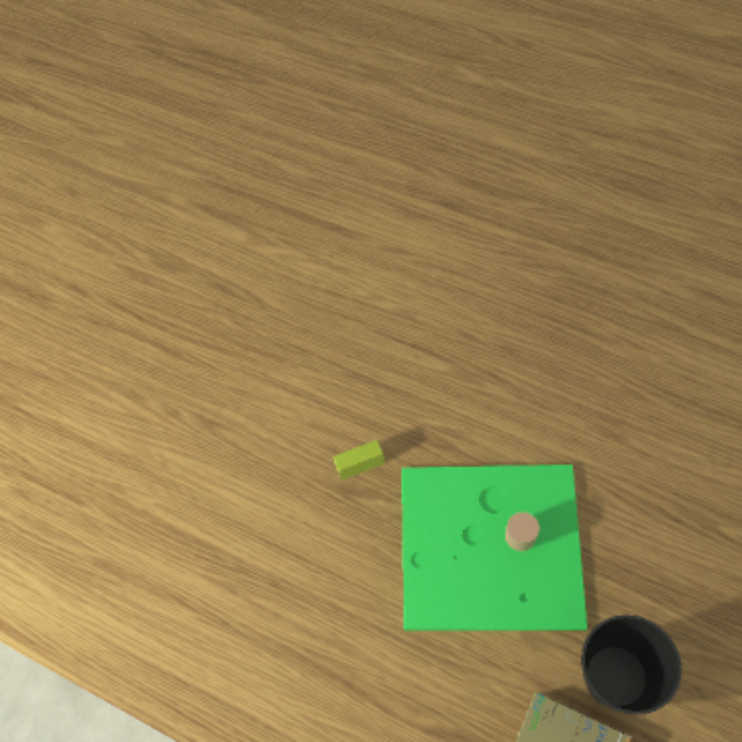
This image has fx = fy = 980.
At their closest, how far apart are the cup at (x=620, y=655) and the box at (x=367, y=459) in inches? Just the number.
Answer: 11
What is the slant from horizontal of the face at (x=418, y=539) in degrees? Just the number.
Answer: 0
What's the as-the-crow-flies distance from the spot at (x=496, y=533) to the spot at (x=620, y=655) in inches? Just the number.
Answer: 7
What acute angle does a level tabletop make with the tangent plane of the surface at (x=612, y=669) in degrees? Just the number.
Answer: 0
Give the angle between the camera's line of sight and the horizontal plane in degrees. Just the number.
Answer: 65
